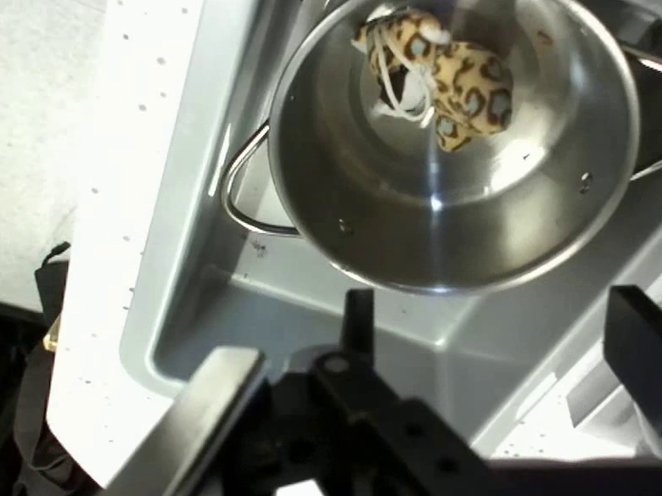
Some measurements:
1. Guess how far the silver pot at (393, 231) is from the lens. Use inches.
Around 11.1 inches.
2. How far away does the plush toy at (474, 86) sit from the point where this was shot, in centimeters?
I'd say 24.3 centimeters.
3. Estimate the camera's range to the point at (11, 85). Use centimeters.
99.5 centimeters.
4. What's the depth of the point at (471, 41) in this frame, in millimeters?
Around 236 millimeters.
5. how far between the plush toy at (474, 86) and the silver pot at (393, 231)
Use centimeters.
Looks like 7.4 centimeters.
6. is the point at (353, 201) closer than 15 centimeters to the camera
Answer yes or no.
no
